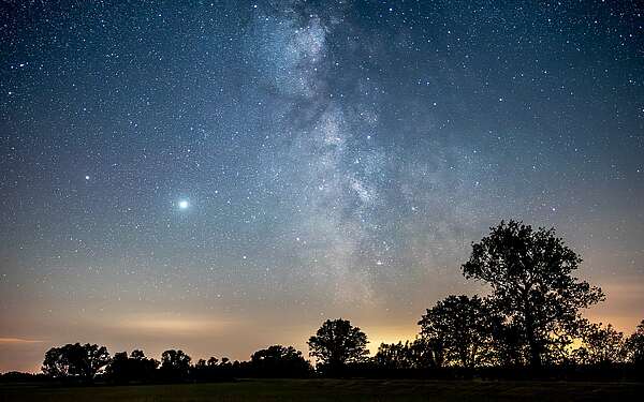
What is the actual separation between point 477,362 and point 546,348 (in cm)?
1192

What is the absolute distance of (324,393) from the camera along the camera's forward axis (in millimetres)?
40281

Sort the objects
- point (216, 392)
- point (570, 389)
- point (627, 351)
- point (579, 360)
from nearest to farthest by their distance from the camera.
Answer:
point (570, 389) < point (579, 360) < point (216, 392) < point (627, 351)

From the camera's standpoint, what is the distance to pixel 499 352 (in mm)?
41750

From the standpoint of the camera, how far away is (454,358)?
7544cm

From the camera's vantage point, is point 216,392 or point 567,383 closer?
point 567,383

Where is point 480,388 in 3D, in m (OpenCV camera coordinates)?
(11.91, 14.14, 35.50)

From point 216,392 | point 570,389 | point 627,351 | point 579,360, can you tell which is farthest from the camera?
point 627,351

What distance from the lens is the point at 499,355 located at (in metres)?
41.8

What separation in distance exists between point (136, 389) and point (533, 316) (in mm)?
54779

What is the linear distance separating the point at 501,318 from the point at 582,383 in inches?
434

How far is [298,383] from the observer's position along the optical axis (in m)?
70.2

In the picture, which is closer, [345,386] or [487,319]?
[487,319]

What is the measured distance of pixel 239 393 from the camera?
4347 centimetres

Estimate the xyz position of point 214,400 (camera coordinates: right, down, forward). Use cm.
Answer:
(-780, 1444, 3412)

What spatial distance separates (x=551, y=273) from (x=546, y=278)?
1.78ft

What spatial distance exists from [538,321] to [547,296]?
7.58 feet

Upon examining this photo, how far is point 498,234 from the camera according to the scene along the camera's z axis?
145 ft

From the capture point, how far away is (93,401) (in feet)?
126

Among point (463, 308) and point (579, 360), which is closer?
point (579, 360)

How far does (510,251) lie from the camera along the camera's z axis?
4294cm

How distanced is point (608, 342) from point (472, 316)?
18.4 meters

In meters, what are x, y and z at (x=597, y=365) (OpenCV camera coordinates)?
(21.10, 12.59, 36.16)
